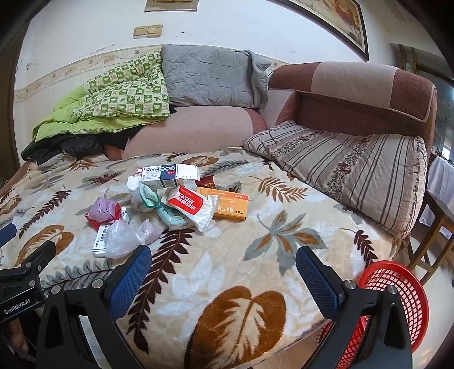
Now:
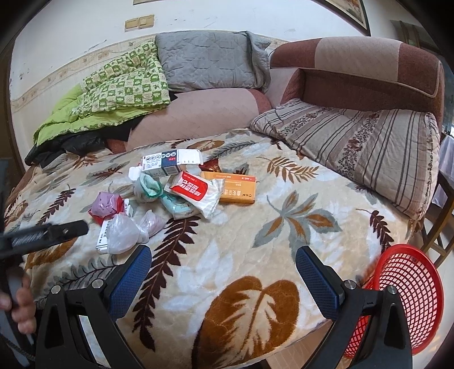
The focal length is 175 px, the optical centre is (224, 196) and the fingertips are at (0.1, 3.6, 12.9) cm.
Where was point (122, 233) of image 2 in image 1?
[122, 239]
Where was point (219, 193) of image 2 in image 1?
[213, 208]
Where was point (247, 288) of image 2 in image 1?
[237, 297]
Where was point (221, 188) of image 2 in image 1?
[216, 204]
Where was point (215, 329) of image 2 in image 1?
[208, 334]
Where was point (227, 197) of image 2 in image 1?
[221, 213]
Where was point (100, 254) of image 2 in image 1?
[96, 257]
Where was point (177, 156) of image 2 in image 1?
[176, 171]
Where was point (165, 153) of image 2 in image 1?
[165, 166]
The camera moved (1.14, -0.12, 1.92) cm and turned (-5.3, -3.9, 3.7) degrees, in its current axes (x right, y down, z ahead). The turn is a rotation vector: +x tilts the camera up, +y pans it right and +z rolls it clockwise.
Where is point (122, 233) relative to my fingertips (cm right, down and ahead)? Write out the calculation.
Same point in image 1: (122, 239)
Lens distortion: large, but it mostly cancels out here
Corrected for the turn = (122, 239) rotated by (5.3, 3.9, -3.7) degrees = (141, 227)
Shift in x = 141 - 122 = 19 px
Pixels from centre = 141 - 224 = -83 px
Depth = (focal length · move right - pixels from centre · move ahead) / shift = (175 · 1.14 - (-83) · 1.92) / 19 = (199.5 - (-159.36)) / 19 = 358.86 / 19 = 18.9 cm
Right of the camera ≈ -12.7 cm
Down from the camera ≈ 4.6 cm
Offset = (right, down, depth) - fingertips = (-12.7, 4.6, 18.9) - (0.1, 3.6, 12.9) = (-12.8, 1.0, 6.0) cm
Would the fingertips close on that exact spot? no
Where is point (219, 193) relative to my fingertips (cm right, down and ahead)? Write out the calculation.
Same point in image 1: (213, 208)
Lens distortion: small
Corrected for the turn = (213, 208) rotated by (5.3, 3.9, -3.7) degrees = (225, 192)
Shift in x = 225 - 219 = 6 px, too small to triangulate
Depth ≈ 29.0 cm
Right of the camera = (x - centre x) · depth / focal length = (219 - 224) · 29.0 / 175 = -0.8 cm
Down from the camera = (y - centre y) · depth / focal length = (193 - 196) · 29.0 / 175 = -0.5 cm
Offset = (right, down, depth) - fingertips = (-0.8, -0.5, 29.0) - (0.1, 3.6, 12.9) = (-0.9, -4.1, 16.1) cm
Would the fingertips close on that exact spot? no
